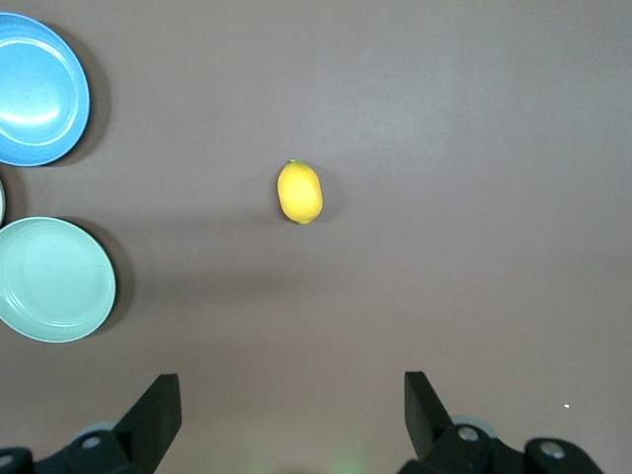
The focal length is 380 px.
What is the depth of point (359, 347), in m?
0.623
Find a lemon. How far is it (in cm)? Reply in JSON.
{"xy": [299, 194], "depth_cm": 51.4}
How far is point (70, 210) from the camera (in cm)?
57.4
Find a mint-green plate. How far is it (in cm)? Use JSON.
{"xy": [50, 279], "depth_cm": 58.6}
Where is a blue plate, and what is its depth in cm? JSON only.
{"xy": [36, 90], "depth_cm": 53.3}
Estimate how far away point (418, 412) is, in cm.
12.8
